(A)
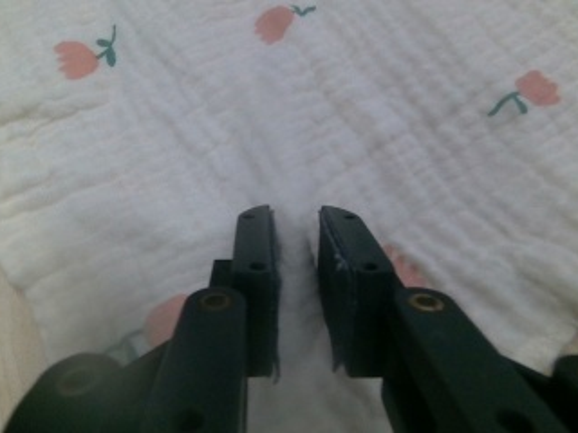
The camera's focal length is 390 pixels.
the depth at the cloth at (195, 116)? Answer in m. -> 0.131
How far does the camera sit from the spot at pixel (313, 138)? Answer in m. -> 0.130
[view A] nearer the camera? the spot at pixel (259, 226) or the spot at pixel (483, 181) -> spot at pixel (259, 226)
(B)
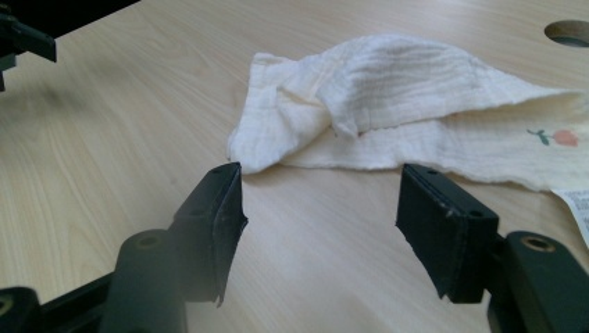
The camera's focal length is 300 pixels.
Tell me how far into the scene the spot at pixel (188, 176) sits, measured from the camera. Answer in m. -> 0.242
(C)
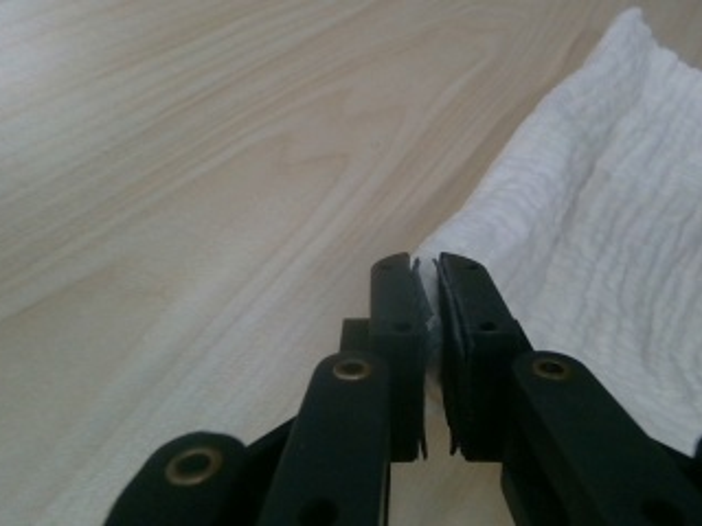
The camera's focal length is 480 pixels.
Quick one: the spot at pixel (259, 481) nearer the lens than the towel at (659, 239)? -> yes
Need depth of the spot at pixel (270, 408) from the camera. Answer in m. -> 0.129
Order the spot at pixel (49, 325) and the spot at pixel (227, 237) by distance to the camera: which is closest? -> spot at pixel (49, 325)
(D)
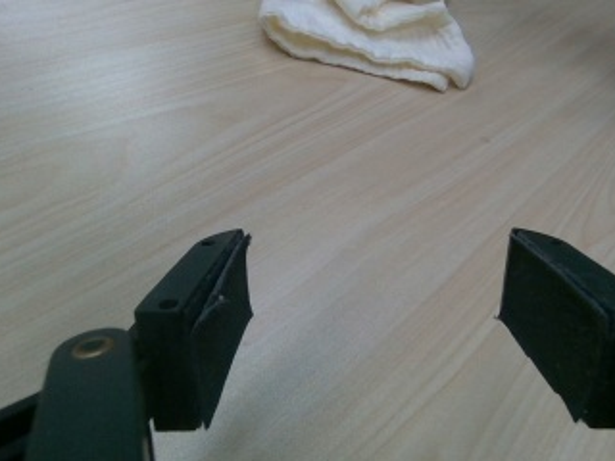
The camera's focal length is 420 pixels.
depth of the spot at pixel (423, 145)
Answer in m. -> 0.235
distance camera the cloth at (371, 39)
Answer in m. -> 0.293
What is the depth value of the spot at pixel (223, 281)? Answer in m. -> 0.083
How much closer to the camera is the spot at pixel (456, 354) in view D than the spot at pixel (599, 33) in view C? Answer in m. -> 0.118
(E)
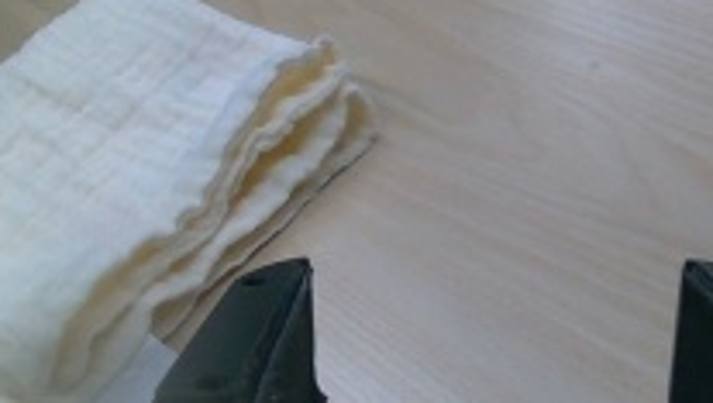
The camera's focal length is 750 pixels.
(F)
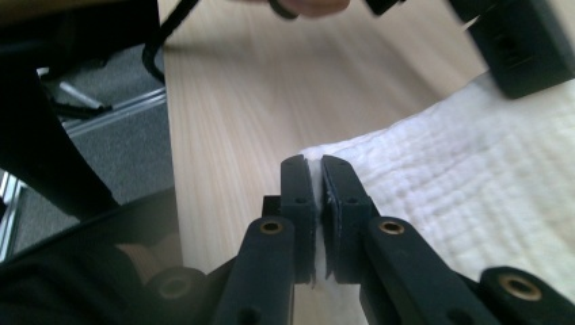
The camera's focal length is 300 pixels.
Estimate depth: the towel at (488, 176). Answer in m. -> 0.130
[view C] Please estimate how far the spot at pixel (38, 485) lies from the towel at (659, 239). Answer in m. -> 0.215
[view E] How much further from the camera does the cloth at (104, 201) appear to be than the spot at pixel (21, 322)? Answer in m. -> 0.037
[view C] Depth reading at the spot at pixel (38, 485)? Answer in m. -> 0.110
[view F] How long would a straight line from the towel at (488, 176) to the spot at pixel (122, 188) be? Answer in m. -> 1.109
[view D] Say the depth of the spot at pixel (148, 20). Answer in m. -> 0.265
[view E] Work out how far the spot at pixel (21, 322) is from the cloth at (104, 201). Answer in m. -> 0.049
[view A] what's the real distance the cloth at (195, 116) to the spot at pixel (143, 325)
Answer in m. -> 0.070
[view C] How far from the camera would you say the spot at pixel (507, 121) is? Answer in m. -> 0.215
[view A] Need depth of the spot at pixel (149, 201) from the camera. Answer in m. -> 0.120
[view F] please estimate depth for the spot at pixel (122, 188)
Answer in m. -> 1.017
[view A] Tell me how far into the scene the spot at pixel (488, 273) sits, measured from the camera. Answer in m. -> 0.116
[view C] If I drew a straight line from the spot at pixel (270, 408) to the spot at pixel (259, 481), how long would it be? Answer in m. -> 0.067
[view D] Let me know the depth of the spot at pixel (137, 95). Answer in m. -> 0.222
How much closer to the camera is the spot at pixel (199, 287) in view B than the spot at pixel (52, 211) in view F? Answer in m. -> 0.961
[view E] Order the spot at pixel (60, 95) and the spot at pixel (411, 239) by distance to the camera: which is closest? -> spot at pixel (411, 239)
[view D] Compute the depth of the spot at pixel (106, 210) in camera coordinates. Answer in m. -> 0.177
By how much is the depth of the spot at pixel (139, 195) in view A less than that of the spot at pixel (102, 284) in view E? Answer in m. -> 0.078
